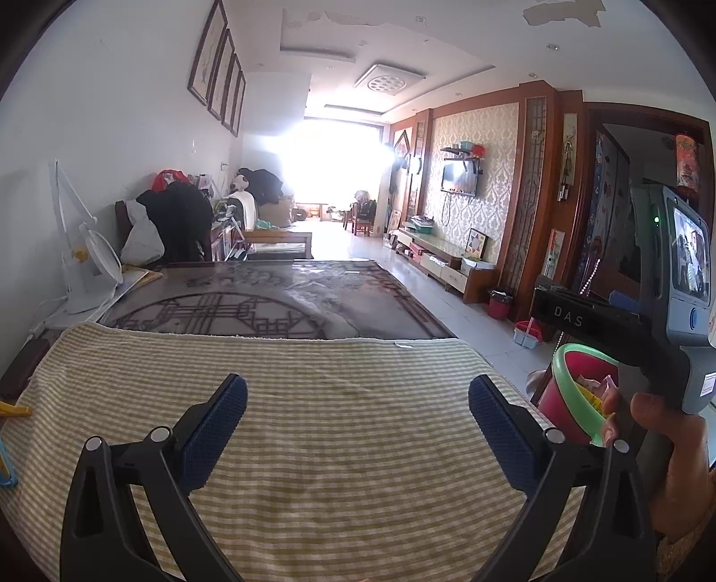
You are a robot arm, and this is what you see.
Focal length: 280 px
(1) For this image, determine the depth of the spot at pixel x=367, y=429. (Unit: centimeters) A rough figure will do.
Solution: 28 cm
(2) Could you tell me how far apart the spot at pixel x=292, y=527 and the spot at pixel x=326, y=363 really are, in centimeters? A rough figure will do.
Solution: 24 cm
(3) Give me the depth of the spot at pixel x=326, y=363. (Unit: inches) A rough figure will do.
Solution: 15 in
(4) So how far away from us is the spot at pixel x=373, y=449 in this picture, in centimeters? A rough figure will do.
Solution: 25 cm
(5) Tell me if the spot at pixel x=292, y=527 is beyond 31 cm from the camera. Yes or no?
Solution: No
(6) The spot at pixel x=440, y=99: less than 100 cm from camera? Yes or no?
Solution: No
